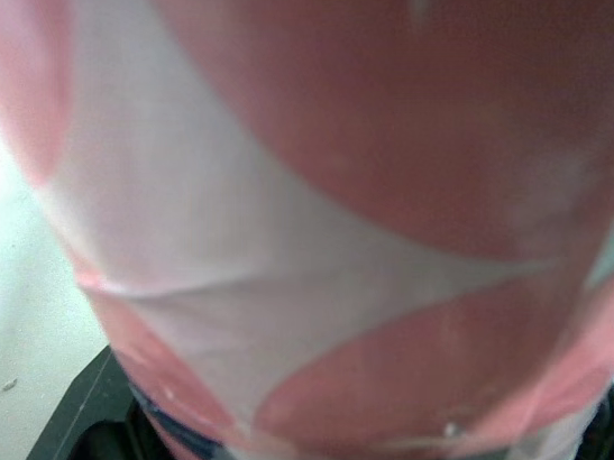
How far into the scene is the spot at pixel <608, 180>, counting from the camera? 62 mm
How far off is the spot at pixel <321, 281> from whoever took this picture? 55 mm
Depth to the spot at pixel <330, 52>, please. 47 mm
The spot at pixel <170, 224> — depth? 58 mm
Could you work out the distance between the spot at pixel <608, 180> and the spot at pixel <465, 95>? 31 mm
Looking at this photo, what's the depth of the spot at pixel <163, 217>? 58 mm
what is distance of the spot at pixel <465, 95> to the camera 49 mm
Compute the norm of the vector from the spot at pixel <330, 52> to the spot at pixel <170, 224>. 29 mm
